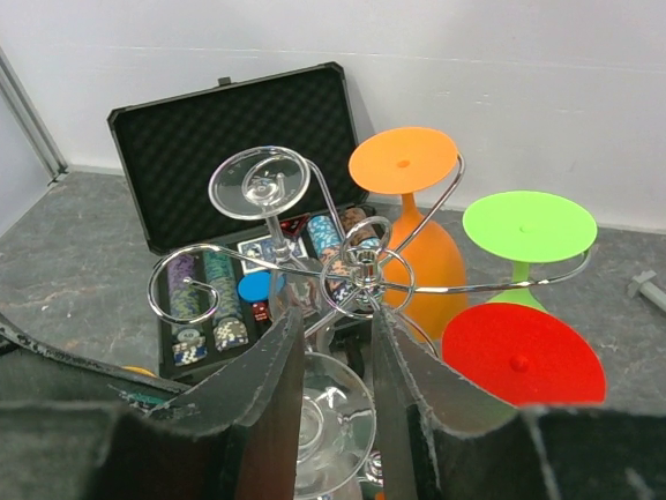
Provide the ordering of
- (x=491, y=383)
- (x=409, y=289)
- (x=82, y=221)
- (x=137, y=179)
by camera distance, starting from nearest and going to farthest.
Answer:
(x=491, y=383), (x=409, y=289), (x=137, y=179), (x=82, y=221)

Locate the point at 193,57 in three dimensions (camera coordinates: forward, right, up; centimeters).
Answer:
(79.4, -21.9, 30.3)

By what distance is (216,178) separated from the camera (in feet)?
1.124

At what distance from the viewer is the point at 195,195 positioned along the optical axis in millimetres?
728

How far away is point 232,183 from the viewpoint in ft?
1.128

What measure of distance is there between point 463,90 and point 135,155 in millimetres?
469

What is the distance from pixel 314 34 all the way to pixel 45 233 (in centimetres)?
56.9

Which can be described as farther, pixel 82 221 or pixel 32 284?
pixel 82 221

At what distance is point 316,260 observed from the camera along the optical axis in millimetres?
689

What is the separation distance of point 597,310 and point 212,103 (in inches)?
23.23

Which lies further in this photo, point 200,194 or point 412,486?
point 200,194

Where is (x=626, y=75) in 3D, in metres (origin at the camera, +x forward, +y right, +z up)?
(0.632, 0.376, 0.223)

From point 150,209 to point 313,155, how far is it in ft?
0.809

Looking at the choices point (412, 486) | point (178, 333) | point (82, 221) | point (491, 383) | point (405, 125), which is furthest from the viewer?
point (82, 221)

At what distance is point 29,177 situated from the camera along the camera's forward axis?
1.003 meters

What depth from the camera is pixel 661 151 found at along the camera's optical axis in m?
0.684

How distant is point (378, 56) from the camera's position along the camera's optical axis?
71.2cm

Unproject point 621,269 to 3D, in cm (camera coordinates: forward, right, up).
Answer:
(69.3, 40.8, -2.8)

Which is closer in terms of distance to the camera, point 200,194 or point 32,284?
point 200,194

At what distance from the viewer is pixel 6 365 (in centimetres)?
17.1

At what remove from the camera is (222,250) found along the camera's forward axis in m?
0.684

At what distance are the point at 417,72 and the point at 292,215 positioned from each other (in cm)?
27.3

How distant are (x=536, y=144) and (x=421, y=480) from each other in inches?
29.67
